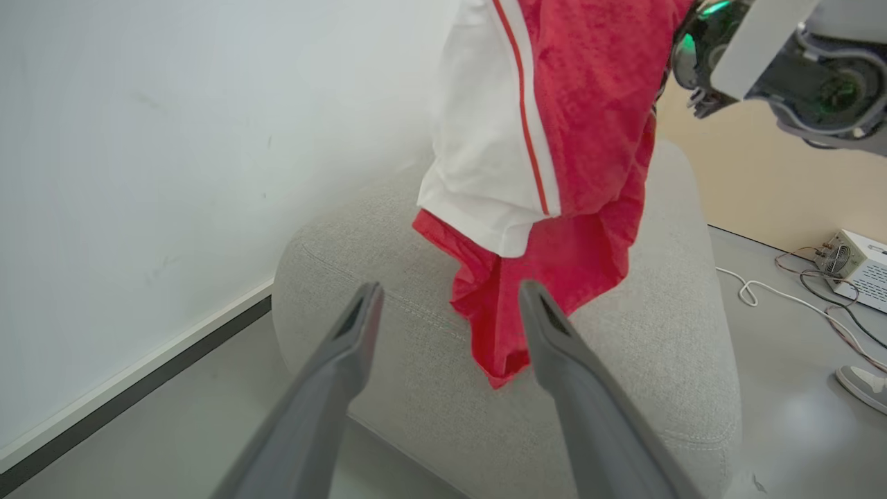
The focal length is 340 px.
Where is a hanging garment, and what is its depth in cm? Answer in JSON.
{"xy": [554, 139], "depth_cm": 20.4}
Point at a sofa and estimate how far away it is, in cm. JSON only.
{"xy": [658, 361], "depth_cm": 32.1}
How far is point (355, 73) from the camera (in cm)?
68.6
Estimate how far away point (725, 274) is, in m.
1.12
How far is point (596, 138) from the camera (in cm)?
20.1
